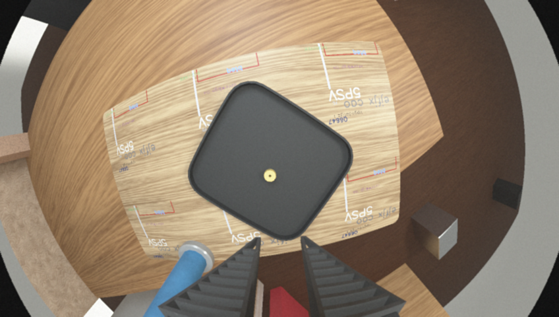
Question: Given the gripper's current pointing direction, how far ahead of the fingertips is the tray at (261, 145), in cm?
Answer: 22.6 centimetres

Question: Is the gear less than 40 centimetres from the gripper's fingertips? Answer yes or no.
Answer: yes

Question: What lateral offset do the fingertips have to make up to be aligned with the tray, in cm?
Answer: 3.2 centimetres left

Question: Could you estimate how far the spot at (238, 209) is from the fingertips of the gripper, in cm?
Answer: 25.4 centimetres

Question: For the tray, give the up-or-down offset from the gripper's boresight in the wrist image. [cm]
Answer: 3.5 centimetres up

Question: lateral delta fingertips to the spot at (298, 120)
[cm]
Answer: 3.5 centimetres right

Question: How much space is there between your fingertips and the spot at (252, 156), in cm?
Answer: 23.1 centimetres

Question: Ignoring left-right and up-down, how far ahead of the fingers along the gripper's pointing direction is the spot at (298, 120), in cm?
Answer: 22.7 centimetres

